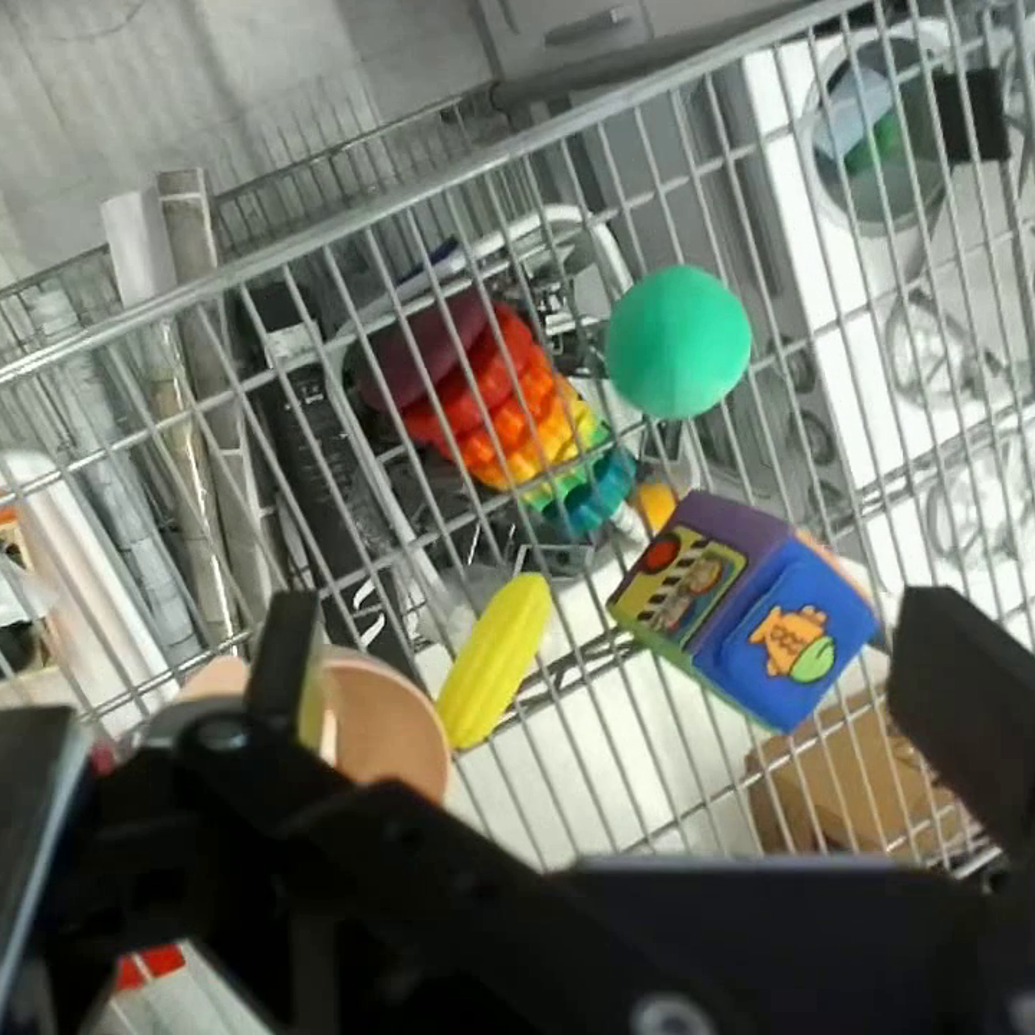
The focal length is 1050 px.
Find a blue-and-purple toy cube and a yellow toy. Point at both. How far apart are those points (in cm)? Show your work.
Blue-and-purple toy cube: pixel (751, 613), depth ≈ 48.1 cm
Yellow toy: pixel (496, 657), depth ≈ 49.5 cm
Gap across the image ≈ 11.7 cm
Depth gap = 49.5 - 48.1 = 1.4 cm
Straight-line distance = √(gap across the image² + depth gap²) = √(11.7² + 1.4²) = 11.8 cm
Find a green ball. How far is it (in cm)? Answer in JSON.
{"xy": [679, 341], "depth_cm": 48.2}
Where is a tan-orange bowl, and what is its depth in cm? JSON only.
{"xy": [401, 726], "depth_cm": 47.4}
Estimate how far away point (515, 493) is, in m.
0.912
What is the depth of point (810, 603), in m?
0.486
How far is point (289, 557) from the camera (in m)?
1.036
